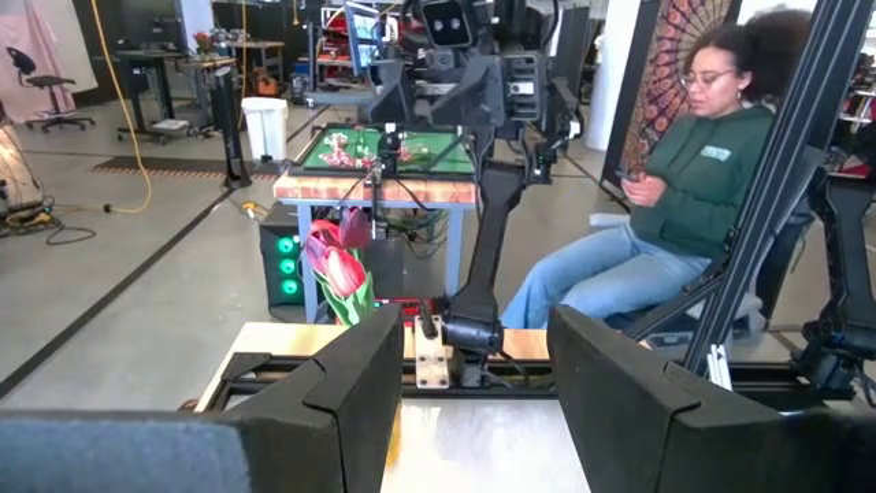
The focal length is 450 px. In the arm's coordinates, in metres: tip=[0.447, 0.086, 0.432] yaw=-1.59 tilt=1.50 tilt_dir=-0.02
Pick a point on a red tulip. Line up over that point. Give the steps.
Red tulip: at (345, 271)
Going straight down, the gripper lands: below the image
Offset right in the image ≈ -0.093 m
Offset up in the image ≈ 0.263 m
Image right, in the arm's axes = (cos(yaw), sin(yaw)) = (cos(-1.59), sin(-1.59)) = (-0.019, -1.000)
Image up, in the arm's axes = (-sin(yaw), cos(yaw)) = (1.000, -0.019)
Move = offset right × image right + offset up × image up = -0.093 × (-0.019, -1.000) + 0.263 × (1.000, -0.019) = (0.265, 0.088) m
Target = tip + move = (0.447, 0.086) + (0.265, 0.088) = (0.712, 0.174) m
Distance to move = √(0.265² + 0.088²) = 0.279 m
Lined up to begin with (within 0.02 m)? 0.279 ≥ 0.02, so no
